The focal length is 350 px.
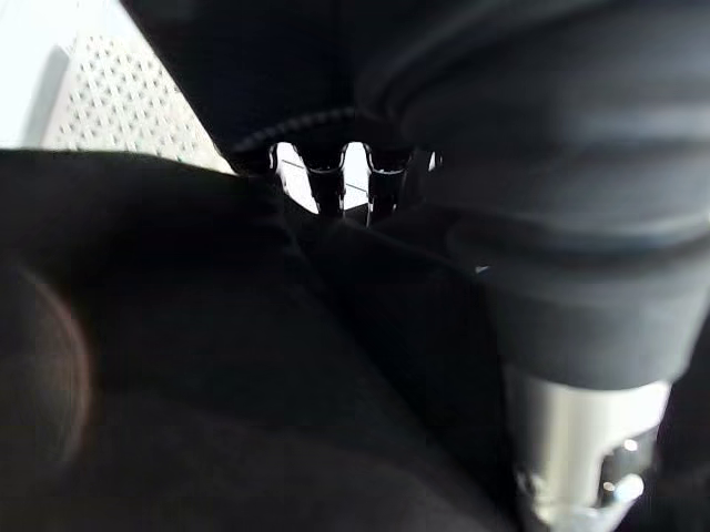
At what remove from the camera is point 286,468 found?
0.245ft

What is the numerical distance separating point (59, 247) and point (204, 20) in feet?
0.241

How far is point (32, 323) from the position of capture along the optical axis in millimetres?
79

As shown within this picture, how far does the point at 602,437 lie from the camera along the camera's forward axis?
62 mm

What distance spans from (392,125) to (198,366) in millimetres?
68

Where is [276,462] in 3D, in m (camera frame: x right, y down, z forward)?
(-0.018, 0.038, 0.075)

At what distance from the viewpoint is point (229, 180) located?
4.78 inches

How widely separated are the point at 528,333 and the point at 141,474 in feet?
0.263

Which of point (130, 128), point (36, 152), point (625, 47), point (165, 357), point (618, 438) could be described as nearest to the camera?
point (625, 47)

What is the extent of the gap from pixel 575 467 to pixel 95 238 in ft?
0.424

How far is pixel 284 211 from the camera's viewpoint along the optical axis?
0.120 metres

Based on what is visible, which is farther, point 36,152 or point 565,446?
point 36,152

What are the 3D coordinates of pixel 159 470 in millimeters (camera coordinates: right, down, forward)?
(-41, 37, 71)

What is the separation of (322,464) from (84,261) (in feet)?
0.266

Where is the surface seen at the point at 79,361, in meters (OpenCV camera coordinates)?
(-0.064, 0.017, 0.078)

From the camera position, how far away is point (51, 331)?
3.13 inches

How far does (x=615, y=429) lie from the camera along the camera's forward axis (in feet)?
0.200

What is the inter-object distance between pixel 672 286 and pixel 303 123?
0.225ft

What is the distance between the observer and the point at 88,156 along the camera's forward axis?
11.4 cm

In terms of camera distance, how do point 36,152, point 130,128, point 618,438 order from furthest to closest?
1. point 130,128
2. point 36,152
3. point 618,438

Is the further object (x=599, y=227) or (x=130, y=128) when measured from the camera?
(x=130, y=128)

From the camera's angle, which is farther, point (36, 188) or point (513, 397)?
point (36, 188)

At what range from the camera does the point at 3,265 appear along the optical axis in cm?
8.7
